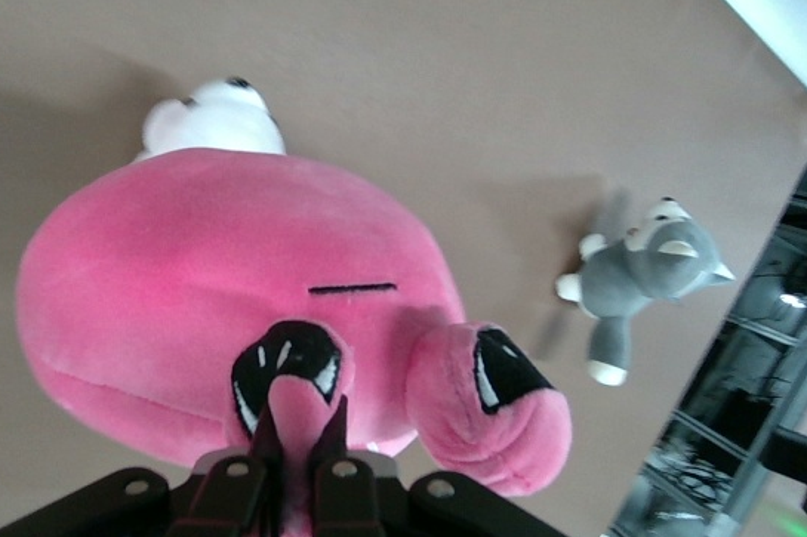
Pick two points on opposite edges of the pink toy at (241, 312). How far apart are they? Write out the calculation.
Actual size ≈ 17.5 cm
Endpoints: (68, 198), (517, 493)
Size in the image = √((517 - 68)² + (493 - 198)²) = 537 px
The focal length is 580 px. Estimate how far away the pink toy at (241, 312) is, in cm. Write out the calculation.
Distance = focal length × actual size / size in the image = 580 × 17.5 / 537 = 18.9 cm
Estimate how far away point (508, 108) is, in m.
0.706
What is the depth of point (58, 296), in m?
0.187
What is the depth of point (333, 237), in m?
0.196
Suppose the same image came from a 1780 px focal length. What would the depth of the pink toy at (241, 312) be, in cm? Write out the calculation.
Distance = focal length × actual size / size in the image = 1780 × 17.5 / 537 = 58.0 cm
